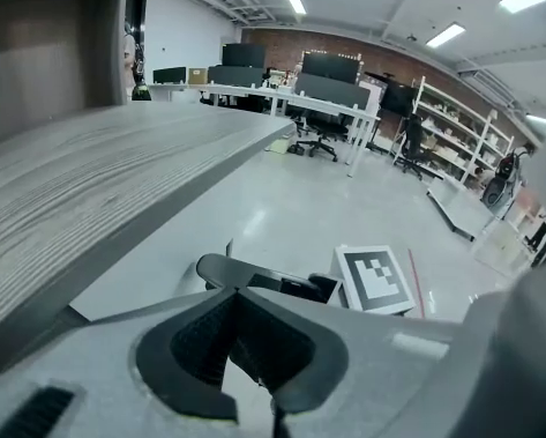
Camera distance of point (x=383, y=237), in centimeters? It's about 143.8 cm away.
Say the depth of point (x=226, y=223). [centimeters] 21.9 cm from the camera.
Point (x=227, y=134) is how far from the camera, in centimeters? About 12.4 cm.
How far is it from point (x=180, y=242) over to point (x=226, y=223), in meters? They're about 0.093 m apart.
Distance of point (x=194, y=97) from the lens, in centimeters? That's 298.5 cm.
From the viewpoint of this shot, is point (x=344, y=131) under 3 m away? Yes.
